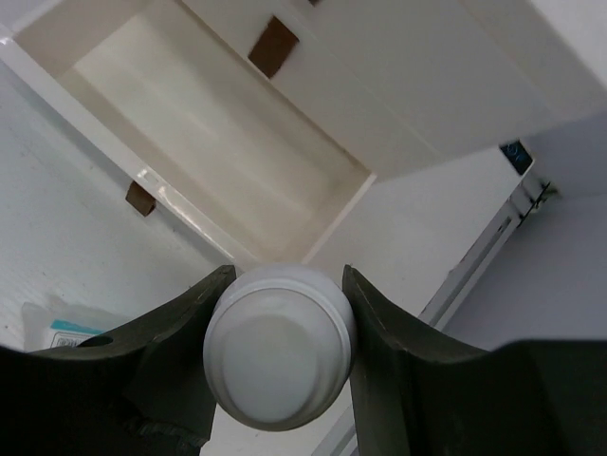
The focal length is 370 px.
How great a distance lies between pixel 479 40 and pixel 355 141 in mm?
127

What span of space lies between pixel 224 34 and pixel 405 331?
0.254 metres

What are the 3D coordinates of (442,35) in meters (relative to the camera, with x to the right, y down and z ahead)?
(0.060, -0.085, 0.158)

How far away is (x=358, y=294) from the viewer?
0.113 meters

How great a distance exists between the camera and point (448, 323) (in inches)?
17.18

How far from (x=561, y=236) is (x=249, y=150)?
0.375 meters

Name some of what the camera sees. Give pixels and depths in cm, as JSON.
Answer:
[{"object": "white tube", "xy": [278, 351], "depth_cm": 9.2}]

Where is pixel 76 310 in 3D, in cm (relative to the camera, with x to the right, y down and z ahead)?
(-18.0, 6.1, 29.1)

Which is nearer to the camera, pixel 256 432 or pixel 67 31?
pixel 67 31

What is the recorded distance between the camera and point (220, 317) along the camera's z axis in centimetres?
9.7

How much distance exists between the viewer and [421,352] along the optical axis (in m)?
0.066

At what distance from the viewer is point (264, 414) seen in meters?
0.091

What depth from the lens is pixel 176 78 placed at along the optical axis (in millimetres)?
326

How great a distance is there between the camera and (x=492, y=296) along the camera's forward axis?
1.432ft

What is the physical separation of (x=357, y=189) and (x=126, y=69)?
0.220 meters

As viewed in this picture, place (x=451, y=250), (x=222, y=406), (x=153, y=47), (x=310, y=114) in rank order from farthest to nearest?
(x=451, y=250) → (x=153, y=47) → (x=310, y=114) → (x=222, y=406)

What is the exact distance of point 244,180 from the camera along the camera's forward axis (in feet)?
1.121

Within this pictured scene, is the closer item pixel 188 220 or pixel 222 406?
pixel 222 406
